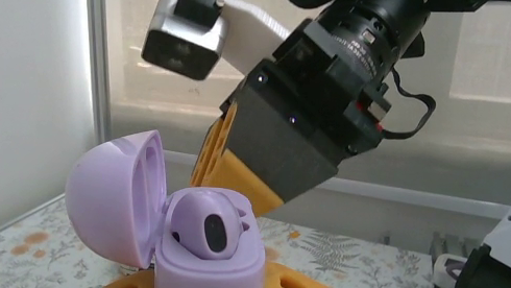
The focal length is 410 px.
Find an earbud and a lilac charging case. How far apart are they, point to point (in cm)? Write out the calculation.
Earbud: pixel (205, 223), depth ≈ 7.1 cm
Lilac charging case: pixel (122, 213), depth ≈ 6.9 cm
Gap across the image ≈ 1.4 cm
Depth gap = 7.1 − 6.9 = 0.2 cm
Total distance = √(gap across the image² + depth gap²) = √(1.4² + 0.2²) = 1.4 cm
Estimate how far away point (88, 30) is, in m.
0.94
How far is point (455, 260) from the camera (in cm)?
61.4
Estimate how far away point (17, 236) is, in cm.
73.0
